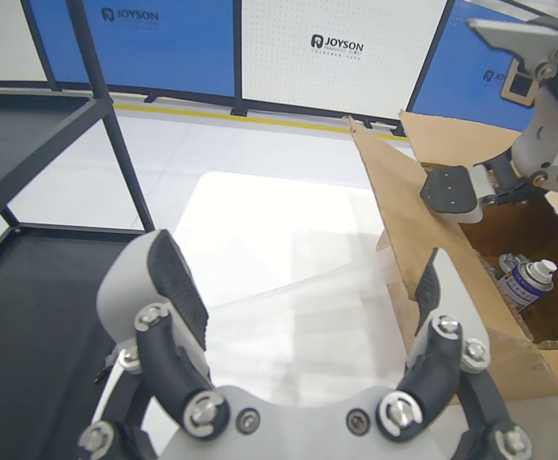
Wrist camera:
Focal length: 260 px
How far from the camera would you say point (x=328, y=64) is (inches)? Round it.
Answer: I'd say 82 inches.
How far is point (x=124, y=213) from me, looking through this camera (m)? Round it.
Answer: About 1.37 metres.
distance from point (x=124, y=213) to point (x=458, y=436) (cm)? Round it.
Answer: approx 151 centimetres
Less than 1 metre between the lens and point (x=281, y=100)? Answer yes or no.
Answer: No
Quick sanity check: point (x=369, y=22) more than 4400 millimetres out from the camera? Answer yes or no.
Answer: No
